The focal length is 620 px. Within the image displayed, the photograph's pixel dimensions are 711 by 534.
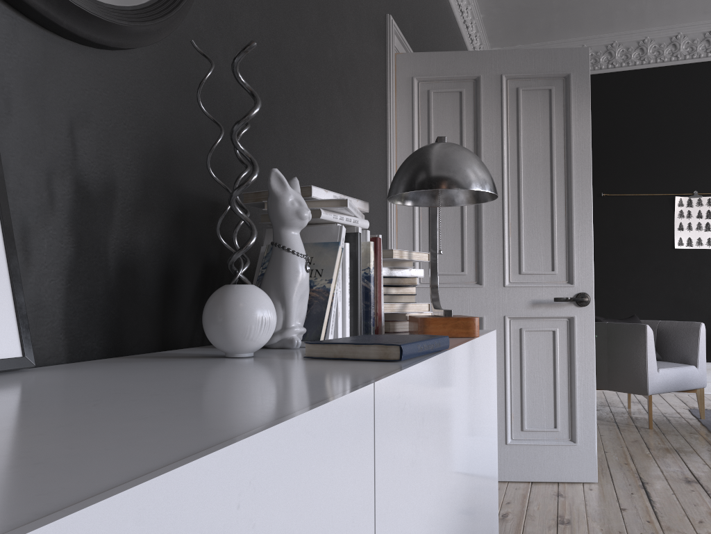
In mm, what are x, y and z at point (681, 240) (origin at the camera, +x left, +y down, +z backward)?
(-3484, -410, -6580)

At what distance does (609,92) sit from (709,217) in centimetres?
174

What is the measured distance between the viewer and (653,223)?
6682 mm

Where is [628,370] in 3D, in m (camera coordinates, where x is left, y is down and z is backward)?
(-2.14, 0.72, -4.81)

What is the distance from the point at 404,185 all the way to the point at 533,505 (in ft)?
6.45

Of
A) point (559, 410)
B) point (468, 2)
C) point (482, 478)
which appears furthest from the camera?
point (468, 2)

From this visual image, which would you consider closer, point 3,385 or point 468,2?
point 3,385

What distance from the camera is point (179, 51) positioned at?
4.95ft

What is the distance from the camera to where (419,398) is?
1.01m

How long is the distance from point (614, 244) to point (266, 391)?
6792 millimetres

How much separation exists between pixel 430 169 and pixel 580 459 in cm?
229

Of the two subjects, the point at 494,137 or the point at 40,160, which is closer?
the point at 40,160

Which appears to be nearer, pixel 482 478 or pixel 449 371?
pixel 449 371

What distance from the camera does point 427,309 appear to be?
6.84 ft

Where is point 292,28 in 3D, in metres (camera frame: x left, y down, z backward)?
(0.22, -0.87, -2.15)

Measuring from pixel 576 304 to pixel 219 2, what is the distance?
2.46 meters

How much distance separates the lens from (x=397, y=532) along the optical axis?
2.83 feet

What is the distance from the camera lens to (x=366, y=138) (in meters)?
2.94

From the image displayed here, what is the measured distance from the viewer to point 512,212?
134 inches

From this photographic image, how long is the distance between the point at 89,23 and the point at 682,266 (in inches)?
265

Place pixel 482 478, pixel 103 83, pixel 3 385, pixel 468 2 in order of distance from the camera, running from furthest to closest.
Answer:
pixel 468 2, pixel 482 478, pixel 103 83, pixel 3 385

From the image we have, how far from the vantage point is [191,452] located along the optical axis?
420mm

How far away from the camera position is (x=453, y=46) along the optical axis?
5428 mm
